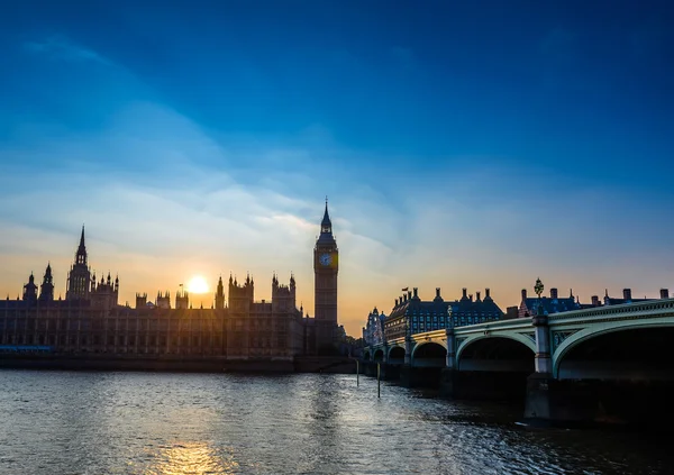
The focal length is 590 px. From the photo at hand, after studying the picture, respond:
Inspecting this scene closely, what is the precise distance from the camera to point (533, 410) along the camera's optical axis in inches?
1414

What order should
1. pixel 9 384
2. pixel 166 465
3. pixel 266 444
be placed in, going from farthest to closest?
pixel 9 384, pixel 266 444, pixel 166 465

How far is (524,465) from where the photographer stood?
83.7ft

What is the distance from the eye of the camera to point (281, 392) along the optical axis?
2589 inches

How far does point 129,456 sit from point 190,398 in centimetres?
3075

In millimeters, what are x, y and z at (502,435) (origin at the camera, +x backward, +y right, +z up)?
(-33250, 9376, -11188)

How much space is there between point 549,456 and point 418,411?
61.4ft

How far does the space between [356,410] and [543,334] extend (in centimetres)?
1698

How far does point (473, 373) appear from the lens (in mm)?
55875

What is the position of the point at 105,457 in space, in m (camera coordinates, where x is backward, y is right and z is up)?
(-27.12, -10.71, -10.16)

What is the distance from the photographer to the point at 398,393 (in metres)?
63.7

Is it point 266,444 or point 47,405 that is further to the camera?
point 47,405

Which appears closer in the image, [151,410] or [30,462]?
[30,462]

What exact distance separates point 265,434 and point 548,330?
1860cm

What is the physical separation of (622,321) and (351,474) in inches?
616

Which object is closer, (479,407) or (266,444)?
(266,444)

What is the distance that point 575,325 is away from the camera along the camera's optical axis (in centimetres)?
3400

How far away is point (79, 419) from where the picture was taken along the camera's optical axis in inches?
1571

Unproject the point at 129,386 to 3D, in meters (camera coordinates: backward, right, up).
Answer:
(-71.38, -25.18, -18.15)

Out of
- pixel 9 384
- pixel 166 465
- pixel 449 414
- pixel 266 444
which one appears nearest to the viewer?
pixel 166 465

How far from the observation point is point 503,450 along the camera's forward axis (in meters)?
28.7

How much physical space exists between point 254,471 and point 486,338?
96.0 feet

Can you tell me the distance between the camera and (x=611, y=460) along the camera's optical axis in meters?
26.2
